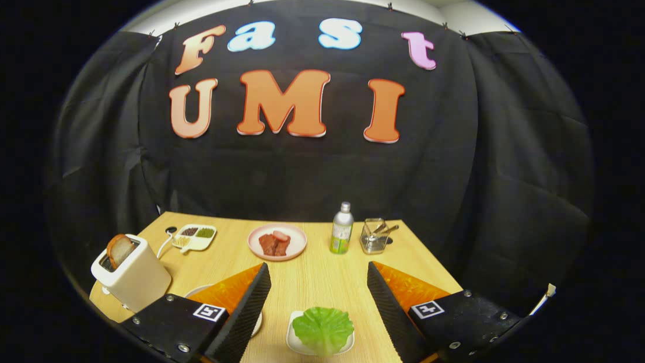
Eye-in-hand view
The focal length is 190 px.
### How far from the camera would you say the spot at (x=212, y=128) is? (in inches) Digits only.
28.5

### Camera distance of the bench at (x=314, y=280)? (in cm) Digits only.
45.3

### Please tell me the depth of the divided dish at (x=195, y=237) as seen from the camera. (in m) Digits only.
0.559

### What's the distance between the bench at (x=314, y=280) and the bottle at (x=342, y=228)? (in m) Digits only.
0.191

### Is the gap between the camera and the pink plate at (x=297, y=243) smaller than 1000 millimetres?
yes

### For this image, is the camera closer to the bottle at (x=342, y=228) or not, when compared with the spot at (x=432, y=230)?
yes

